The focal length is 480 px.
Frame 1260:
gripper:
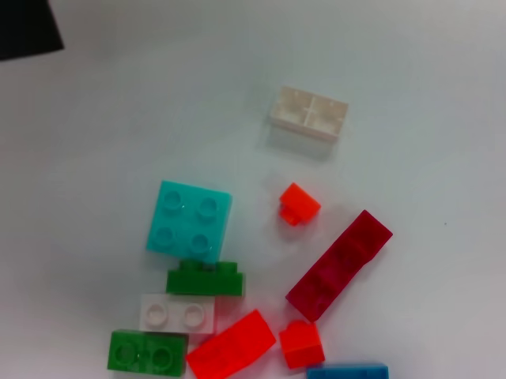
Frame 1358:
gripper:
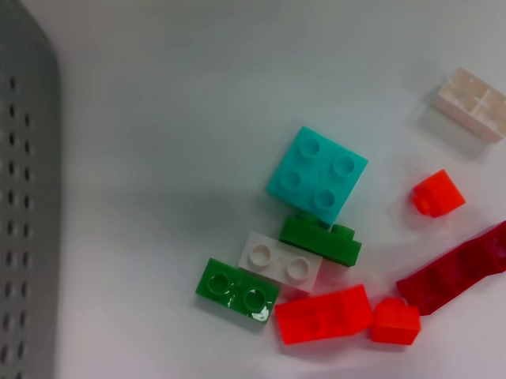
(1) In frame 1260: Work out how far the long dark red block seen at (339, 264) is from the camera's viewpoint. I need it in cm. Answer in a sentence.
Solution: From where the picture was taken, the long dark red block seen at (339, 264) is about 19.5 cm away.
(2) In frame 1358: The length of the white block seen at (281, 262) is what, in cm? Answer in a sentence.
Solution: The maximum extent of the white block seen at (281, 262) is roughly 3.0 cm.
